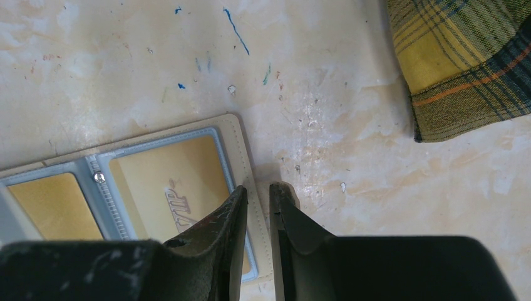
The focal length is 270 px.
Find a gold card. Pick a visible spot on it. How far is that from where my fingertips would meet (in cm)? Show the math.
Where the fingertips would meet: at (258, 189), depth ≈ 14.9 cm
Gold card: at (49, 197), depth ≈ 13.8 cm
Ahead = object depth − fingertip depth = 13.8 − 14.9 = -1.1 cm
Right of the fingertips ≈ -10.8 cm
Down from the fingertips ≈ 0.3 cm
Total distance = √(ahead² + right² + down²) = √((-1.1)² + (-10.8)² + 0.3²) = 10.9 cm
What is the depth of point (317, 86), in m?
0.144
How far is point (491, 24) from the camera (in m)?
0.094
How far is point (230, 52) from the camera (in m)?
0.136
